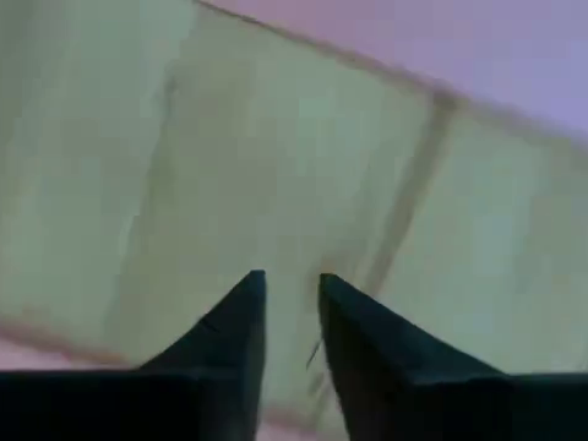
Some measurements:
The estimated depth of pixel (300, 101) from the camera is 5.5 inches.
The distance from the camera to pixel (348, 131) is 5.6 inches.
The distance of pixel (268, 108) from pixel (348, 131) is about 1.1 inches.
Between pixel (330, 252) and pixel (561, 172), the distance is 3.4 inches.
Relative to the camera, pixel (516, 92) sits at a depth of 5.7 inches.
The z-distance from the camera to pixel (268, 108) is 5.5 inches.
